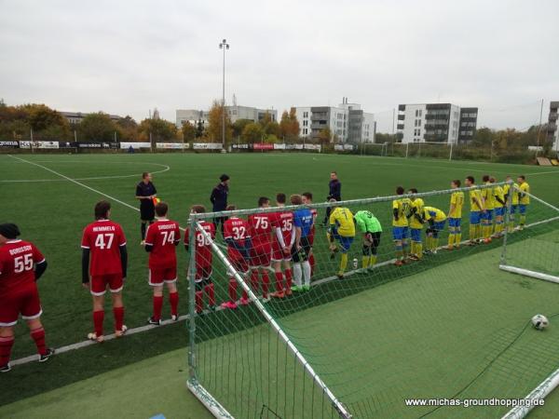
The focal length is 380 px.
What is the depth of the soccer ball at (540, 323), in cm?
585.2
